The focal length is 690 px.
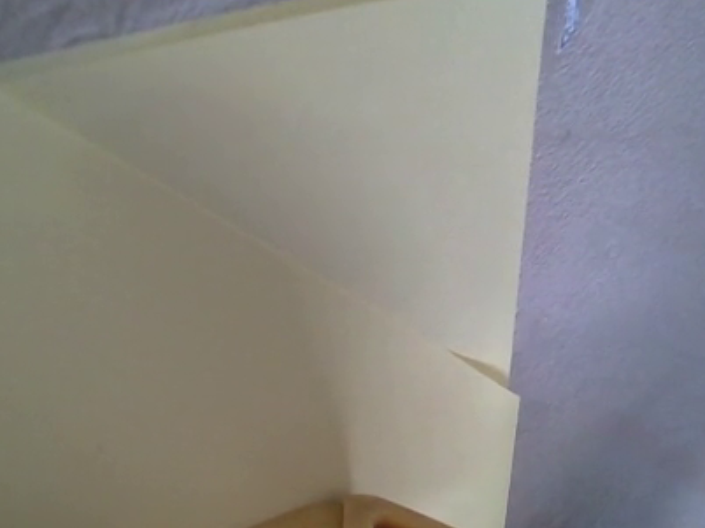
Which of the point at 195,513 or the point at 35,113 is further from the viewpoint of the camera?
the point at 195,513

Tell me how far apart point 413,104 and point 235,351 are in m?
0.032

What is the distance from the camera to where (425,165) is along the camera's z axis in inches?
3.02

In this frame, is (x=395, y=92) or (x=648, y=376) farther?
(x=648, y=376)

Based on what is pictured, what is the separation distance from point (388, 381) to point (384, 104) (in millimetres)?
34

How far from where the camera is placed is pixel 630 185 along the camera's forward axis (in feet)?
0.362

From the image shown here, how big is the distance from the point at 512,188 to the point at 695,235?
65 millimetres

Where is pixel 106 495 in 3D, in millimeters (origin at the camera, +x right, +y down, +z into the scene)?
(-24, 22, 64)

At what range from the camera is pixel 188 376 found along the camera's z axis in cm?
6.6

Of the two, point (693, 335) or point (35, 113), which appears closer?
point (35, 113)

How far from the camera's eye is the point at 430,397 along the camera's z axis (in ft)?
0.301

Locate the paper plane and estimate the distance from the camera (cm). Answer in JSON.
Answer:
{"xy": [127, 335], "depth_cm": 6.0}

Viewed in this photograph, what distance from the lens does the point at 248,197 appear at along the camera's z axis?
64 mm

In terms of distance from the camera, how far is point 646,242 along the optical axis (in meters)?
0.122

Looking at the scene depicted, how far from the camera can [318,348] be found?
0.248 ft

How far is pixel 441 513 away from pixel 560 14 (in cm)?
7.2

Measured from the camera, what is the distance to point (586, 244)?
0.356ft

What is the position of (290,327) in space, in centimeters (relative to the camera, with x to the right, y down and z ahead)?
(-0.7, 0.7, 7.2)
